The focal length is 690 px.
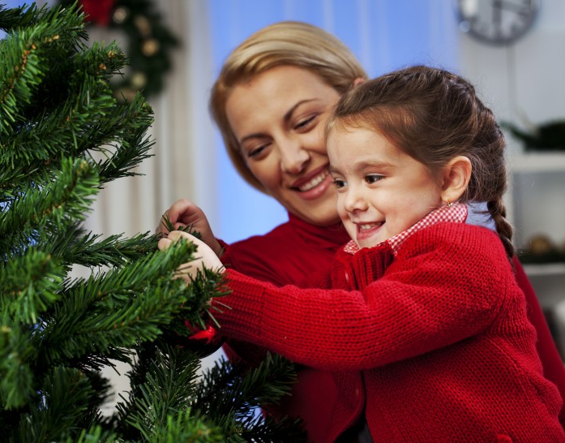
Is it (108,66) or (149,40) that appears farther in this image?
(149,40)

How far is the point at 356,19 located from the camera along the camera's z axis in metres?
4.03

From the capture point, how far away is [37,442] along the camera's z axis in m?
0.55

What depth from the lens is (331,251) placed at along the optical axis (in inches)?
50.9

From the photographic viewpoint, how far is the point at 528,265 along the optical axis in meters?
3.52

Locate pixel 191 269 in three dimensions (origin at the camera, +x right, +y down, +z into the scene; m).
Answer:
(-0.10, 0.05, 0.74)

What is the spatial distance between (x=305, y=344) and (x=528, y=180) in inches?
35.9

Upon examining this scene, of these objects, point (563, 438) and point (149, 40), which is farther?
point (149, 40)

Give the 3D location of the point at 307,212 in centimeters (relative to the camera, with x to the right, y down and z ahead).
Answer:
(5, -2, 132)

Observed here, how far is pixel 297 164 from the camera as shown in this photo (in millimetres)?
1263

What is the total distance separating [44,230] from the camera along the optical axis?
0.61 m

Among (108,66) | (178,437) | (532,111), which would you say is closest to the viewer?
(178,437)

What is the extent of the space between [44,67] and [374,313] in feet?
1.34

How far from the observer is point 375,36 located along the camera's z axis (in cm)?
404

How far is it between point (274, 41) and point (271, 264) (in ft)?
1.37

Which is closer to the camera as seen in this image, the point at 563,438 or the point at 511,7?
the point at 563,438

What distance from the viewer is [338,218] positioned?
4.28 ft

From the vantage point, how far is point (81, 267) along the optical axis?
348 cm

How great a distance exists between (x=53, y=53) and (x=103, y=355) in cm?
29

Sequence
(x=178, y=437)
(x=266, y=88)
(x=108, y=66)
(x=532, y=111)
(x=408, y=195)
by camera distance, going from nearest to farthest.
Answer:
(x=178, y=437)
(x=108, y=66)
(x=408, y=195)
(x=266, y=88)
(x=532, y=111)

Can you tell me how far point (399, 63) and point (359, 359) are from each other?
350 centimetres

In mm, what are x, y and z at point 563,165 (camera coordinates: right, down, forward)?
(1471, -290, 3624)

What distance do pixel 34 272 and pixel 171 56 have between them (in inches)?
138
